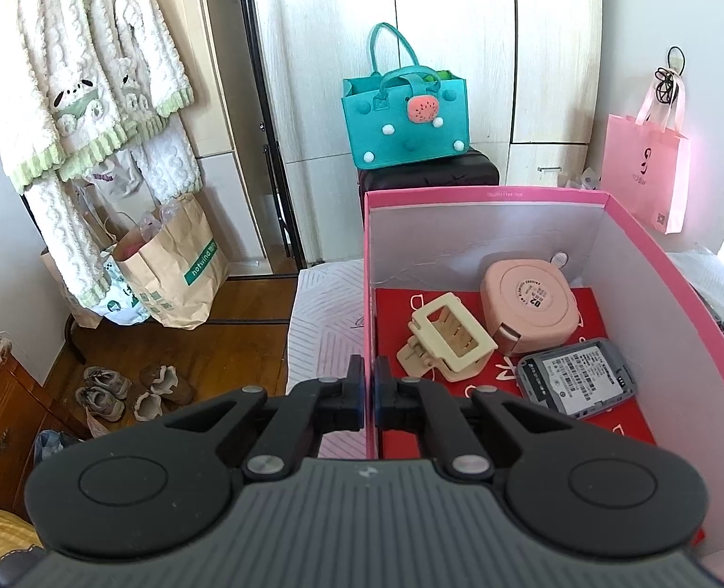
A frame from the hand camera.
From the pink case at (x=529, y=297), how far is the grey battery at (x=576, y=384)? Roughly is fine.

7 cm

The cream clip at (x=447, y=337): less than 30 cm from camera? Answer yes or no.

Yes

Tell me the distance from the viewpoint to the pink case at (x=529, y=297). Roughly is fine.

23 cm

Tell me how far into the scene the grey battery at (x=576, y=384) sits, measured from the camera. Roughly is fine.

21 cm

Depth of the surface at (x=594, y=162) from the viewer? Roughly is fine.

96 cm

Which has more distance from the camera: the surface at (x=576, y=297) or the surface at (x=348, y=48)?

The surface at (x=348, y=48)

